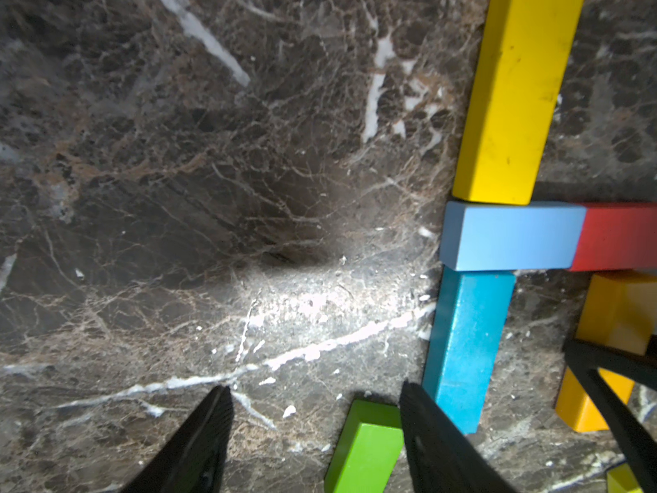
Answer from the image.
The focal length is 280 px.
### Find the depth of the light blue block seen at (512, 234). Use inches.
5.1 inches

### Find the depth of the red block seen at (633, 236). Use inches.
5.6 inches

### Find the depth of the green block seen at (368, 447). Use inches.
6.1 inches

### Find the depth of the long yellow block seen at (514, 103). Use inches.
4.5 inches

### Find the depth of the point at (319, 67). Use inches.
4.4 inches

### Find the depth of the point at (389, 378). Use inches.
6.4 inches

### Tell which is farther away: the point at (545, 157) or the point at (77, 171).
the point at (545, 157)

